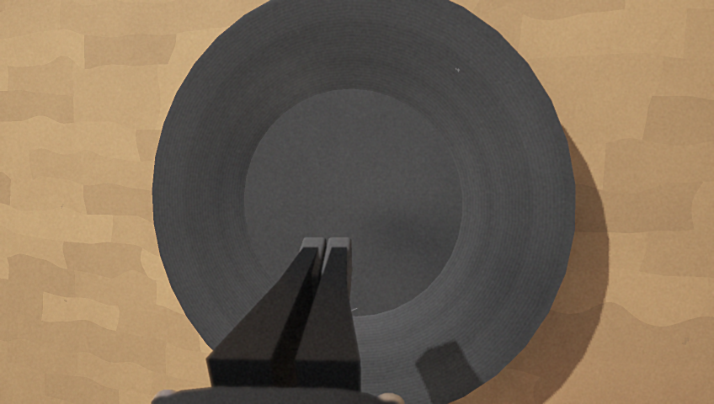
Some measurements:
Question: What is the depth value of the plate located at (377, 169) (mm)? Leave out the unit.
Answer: 177

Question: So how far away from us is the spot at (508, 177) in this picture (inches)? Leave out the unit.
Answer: 6

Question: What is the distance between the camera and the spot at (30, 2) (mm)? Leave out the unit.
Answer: 228

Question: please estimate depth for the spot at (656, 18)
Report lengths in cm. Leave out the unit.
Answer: 15

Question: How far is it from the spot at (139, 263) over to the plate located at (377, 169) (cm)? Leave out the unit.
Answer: 14

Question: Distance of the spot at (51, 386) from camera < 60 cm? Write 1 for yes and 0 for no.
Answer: 1

